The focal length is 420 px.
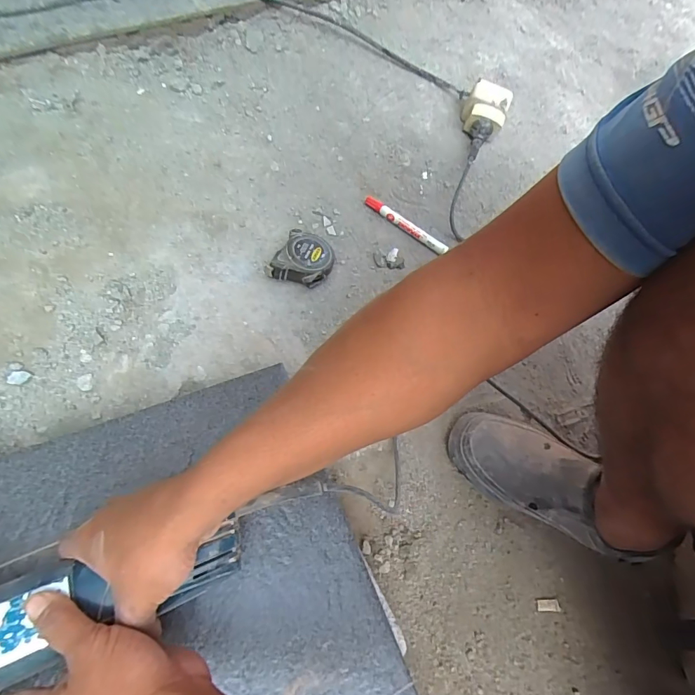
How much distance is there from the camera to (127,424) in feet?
1.316

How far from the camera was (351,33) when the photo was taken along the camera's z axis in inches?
29.67

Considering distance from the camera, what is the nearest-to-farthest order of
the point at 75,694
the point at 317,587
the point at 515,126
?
the point at 75,694
the point at 317,587
the point at 515,126

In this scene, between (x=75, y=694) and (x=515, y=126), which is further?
(x=515, y=126)

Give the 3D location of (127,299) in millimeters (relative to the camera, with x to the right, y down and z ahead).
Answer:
(-270, -59, 511)

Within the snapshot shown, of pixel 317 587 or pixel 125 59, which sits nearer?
pixel 317 587

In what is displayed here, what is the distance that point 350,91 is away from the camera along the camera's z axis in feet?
2.325

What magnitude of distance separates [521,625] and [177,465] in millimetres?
408

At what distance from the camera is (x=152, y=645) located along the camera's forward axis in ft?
0.850

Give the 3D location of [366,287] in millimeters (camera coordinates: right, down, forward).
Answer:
(27, -85, 594)

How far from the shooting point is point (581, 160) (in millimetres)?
210

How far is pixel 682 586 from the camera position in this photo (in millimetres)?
490

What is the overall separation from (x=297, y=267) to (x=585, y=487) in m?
0.417

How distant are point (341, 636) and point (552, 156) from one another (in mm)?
804

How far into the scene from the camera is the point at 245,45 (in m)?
0.734

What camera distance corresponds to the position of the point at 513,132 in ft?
2.455

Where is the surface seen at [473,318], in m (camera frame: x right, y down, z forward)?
(0.074, -0.017, 0.247)

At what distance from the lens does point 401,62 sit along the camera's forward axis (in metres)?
0.752

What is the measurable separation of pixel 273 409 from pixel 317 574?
0.193m

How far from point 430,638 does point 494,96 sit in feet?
2.521

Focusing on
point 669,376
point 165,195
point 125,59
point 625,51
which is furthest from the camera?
point 625,51

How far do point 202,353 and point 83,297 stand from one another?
0.163m
